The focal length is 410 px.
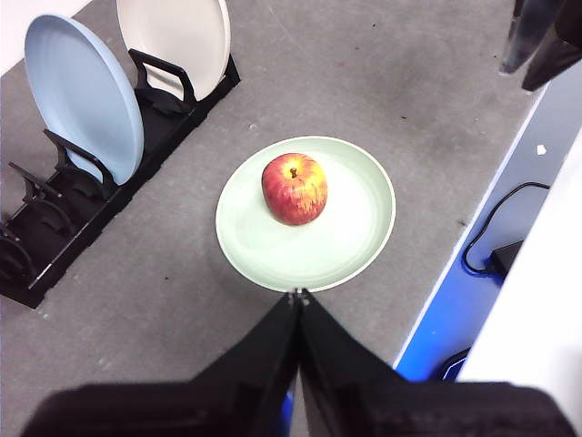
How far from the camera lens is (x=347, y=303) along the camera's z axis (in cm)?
42.3

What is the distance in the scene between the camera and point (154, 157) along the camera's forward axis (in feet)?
1.765

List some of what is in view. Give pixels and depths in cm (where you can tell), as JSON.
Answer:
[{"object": "black cable", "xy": [466, 251]}, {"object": "apple", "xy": [295, 188], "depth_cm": 42.6}]

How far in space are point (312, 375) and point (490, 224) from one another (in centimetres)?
122.4

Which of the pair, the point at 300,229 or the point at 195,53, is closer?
the point at 300,229

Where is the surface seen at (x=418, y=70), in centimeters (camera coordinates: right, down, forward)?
(16.4, -20.2, 56.3)

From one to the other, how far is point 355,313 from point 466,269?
0.845m

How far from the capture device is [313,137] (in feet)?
1.647

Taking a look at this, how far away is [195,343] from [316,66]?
0.411 metres

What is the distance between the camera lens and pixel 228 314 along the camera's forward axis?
439mm

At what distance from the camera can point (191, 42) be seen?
556mm

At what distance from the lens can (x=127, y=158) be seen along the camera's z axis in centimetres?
50.0

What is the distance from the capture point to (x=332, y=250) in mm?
449

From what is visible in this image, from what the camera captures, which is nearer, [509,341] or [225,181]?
[509,341]

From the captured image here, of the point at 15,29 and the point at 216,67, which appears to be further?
the point at 15,29

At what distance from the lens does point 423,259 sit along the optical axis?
43.1cm

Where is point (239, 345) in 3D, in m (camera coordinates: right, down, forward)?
(-0.013, 0.028, 0.093)

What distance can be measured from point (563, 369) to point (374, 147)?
0.983ft
